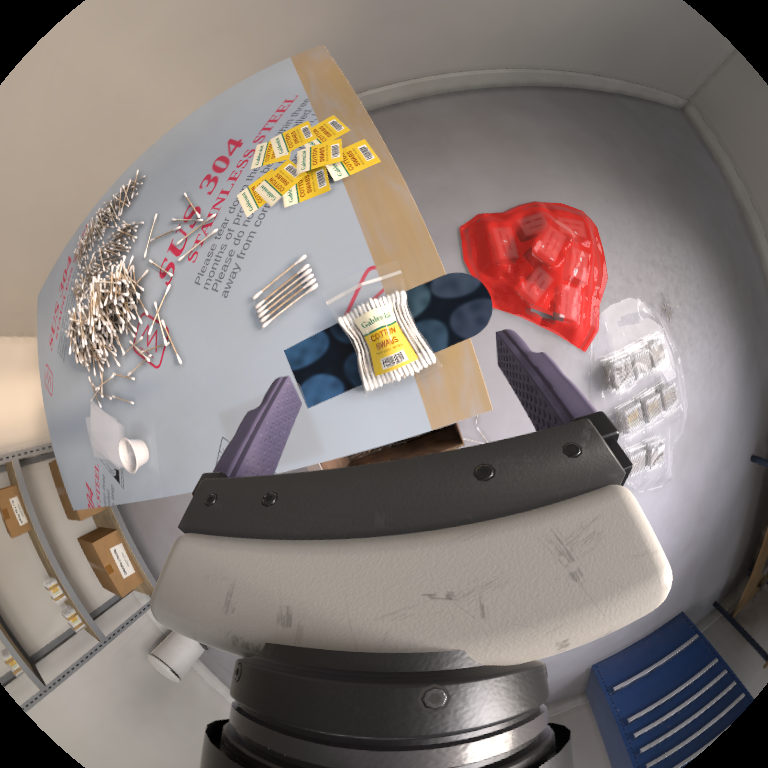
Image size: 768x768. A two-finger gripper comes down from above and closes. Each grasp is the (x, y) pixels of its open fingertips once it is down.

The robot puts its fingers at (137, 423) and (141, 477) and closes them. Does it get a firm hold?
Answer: Yes

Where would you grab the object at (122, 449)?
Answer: [[132, 428], [147, 475]]

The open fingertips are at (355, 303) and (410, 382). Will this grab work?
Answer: Yes

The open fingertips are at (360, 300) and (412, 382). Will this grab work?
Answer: Yes

